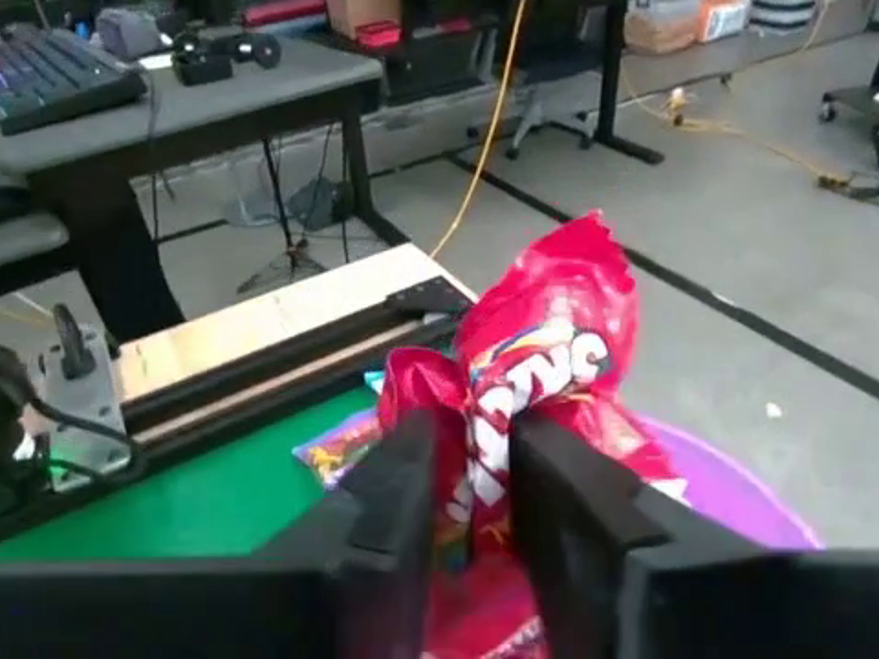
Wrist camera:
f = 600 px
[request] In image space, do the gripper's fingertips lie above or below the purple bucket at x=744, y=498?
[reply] In the photo, the gripper's fingertips are above the purple bucket at x=744, y=498.
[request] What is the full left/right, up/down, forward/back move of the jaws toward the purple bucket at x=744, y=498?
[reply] Expressed in the hand's own frame, the displacement to the purple bucket at x=744, y=498 is 11.2cm right, 8.3cm down and 9.4cm forward.
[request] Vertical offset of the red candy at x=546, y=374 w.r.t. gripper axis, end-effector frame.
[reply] To line the gripper up with the red candy at x=546, y=374 in its own frame, it must move 1.4cm up.
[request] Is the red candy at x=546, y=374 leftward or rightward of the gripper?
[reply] With respect to the fingers, the red candy at x=546, y=374 is located on the right.
